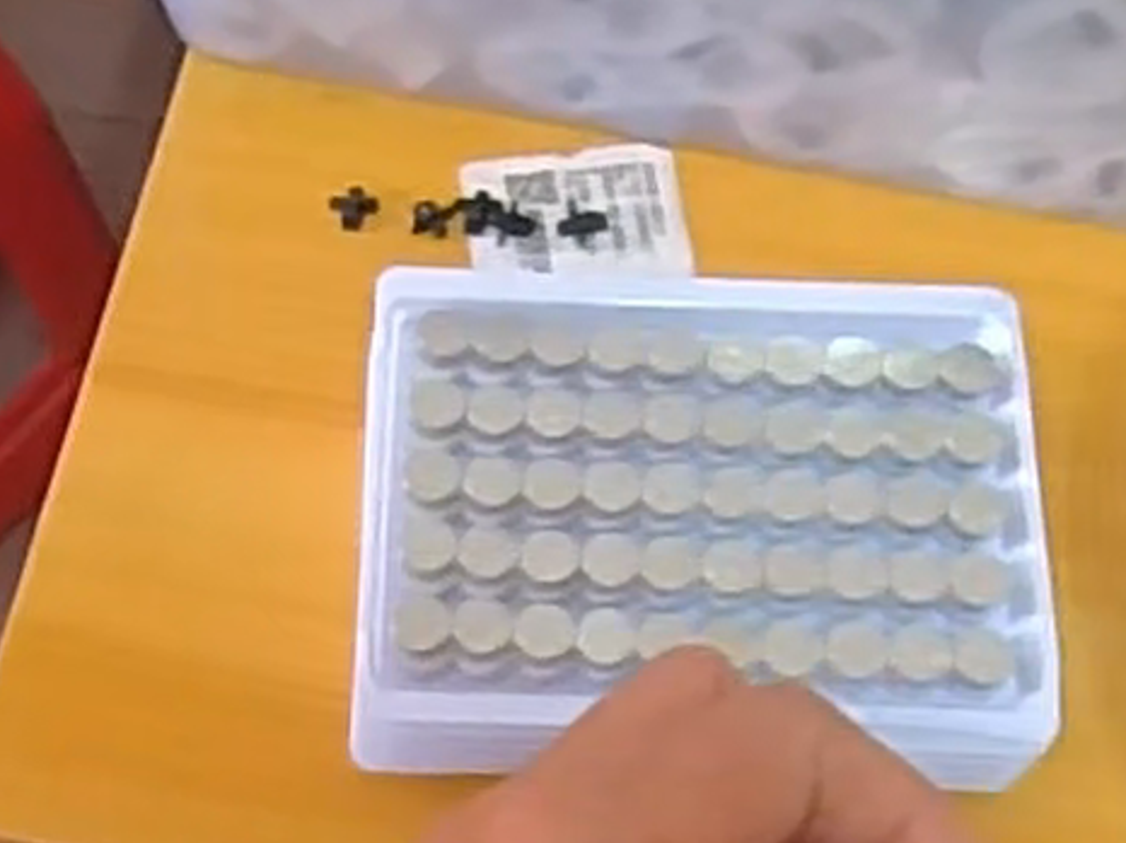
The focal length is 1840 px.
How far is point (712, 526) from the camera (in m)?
0.353
